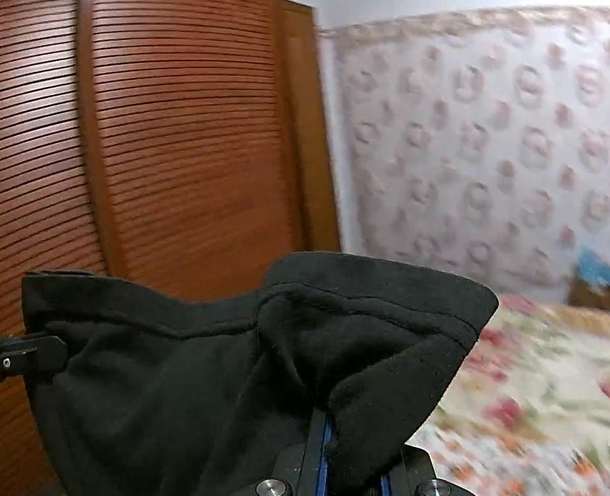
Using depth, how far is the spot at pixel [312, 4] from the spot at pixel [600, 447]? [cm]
About 272.4 centimeters.
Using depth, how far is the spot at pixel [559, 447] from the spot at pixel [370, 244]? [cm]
About 190.6 centimeters.
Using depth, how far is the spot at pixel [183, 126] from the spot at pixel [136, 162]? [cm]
About 18.7 centimeters.
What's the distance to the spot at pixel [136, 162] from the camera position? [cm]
I'd estimate 93.2 centimeters.
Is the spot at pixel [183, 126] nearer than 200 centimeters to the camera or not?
Yes.
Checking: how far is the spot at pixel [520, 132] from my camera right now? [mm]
1653 millimeters.
